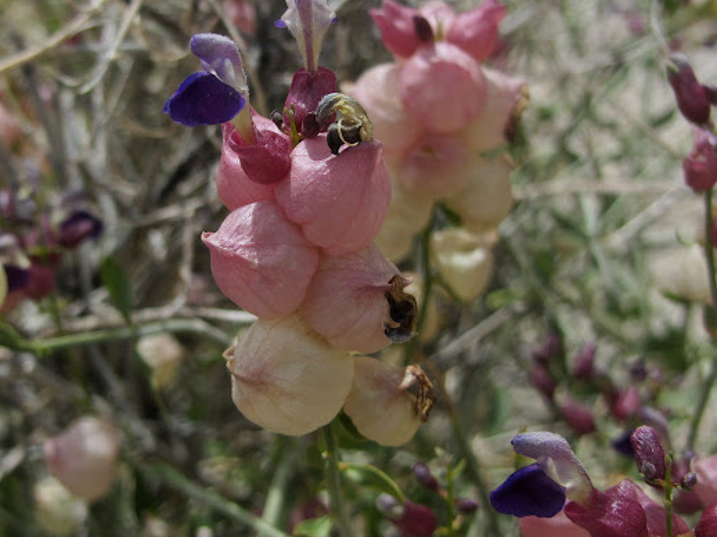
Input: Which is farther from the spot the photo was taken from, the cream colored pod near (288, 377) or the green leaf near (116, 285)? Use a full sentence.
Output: Of the cream colored pod near (288, 377) and the green leaf near (116, 285), the camera is farther from the green leaf.
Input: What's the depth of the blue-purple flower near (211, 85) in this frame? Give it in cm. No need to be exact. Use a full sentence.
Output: From the viewpoint of this photo, the blue-purple flower near (211, 85) is 17 cm away.
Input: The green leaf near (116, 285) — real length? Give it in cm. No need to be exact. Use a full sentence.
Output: Along its longest axis, the green leaf near (116, 285) measures 1 cm.
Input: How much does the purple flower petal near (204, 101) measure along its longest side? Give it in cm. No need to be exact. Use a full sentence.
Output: Measured end to end, the purple flower petal near (204, 101) is approximately 1 cm.
